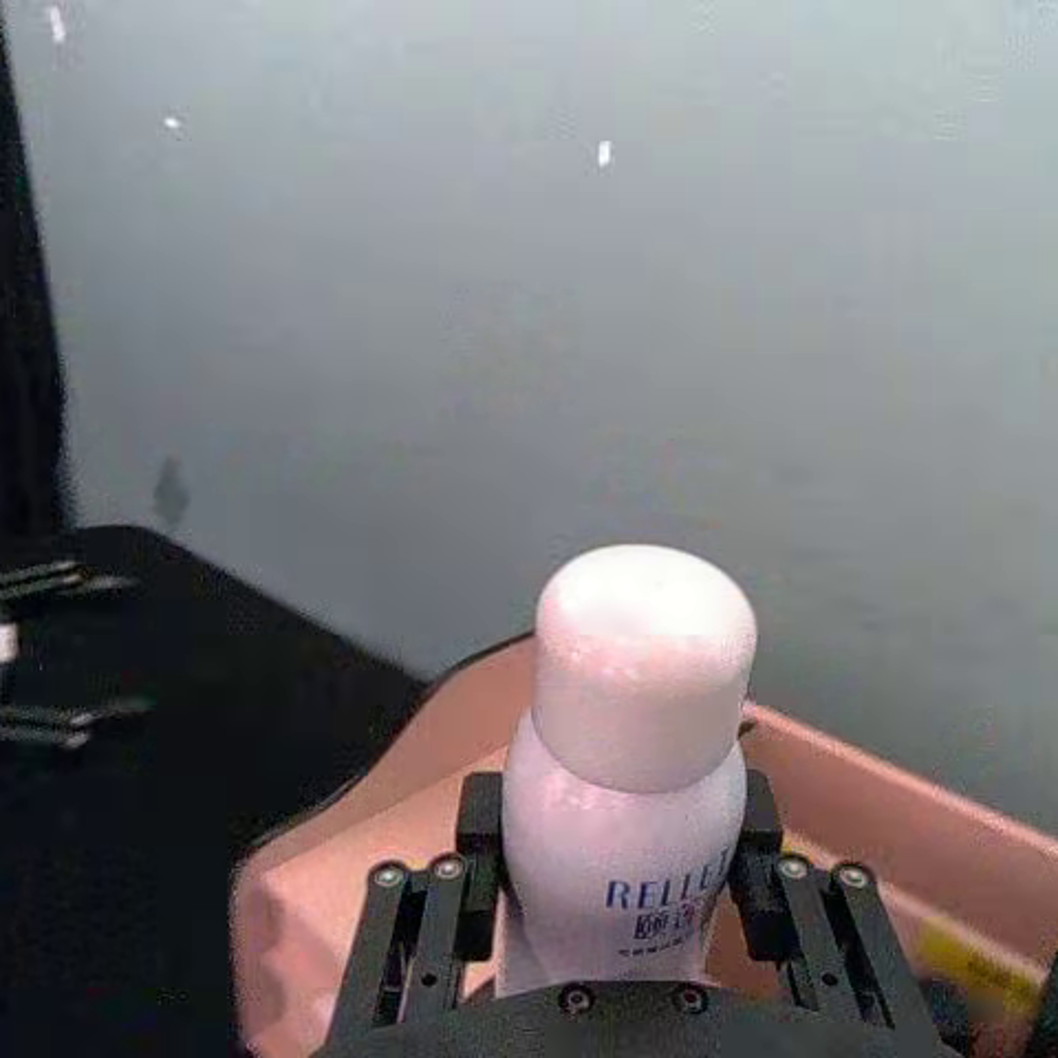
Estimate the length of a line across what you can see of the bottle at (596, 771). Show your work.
Physical span ≈ 3.8 cm
Opposite edges: (506, 765), (744, 781)
Span in pixels = sqrt((744 - 506)^2 + (781 - 765)^2) = 239 px
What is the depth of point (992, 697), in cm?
39.0
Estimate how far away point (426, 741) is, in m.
0.38
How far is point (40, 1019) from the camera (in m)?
0.35
